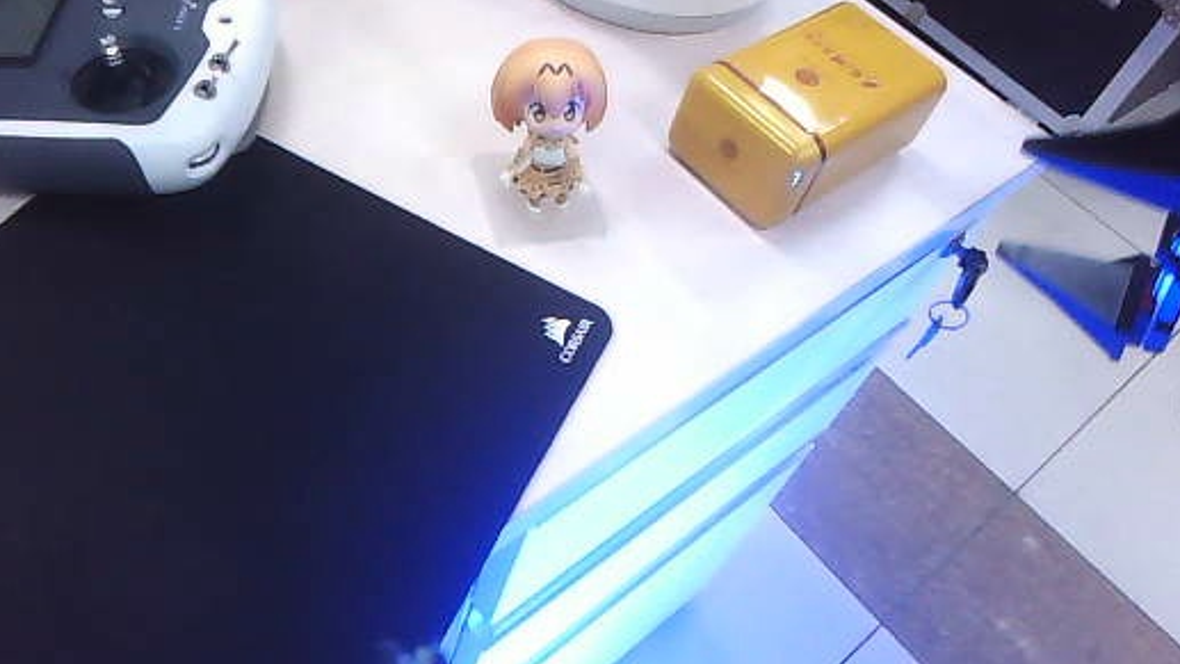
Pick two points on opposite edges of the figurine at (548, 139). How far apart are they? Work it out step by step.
Real size ≈ 8.0 cm
Edge pixels: (548, 39), (548, 199)
Size in the image = 199 - 39 = 160 px
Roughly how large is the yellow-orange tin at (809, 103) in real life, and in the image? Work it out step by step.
Real size ≈ 14.8 cm
Edge pixels: (696, 172), (909, 43)
Size in the image = √((909 - 696)² + (172 - 43)²) = 249 px
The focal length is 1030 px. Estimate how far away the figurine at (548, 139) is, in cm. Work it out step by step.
Distance from the camera = focal length × real size / size in the image = 1030 × 8.0 / 160 = 51.5 cm
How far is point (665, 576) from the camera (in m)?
0.913
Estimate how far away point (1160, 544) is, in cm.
136.5
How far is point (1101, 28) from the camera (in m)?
1.611
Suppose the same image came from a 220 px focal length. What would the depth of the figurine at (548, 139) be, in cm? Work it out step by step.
Distance from the camera = focal length × real size / size in the image = 220 × 8.0 / 160 = 11.0 cm
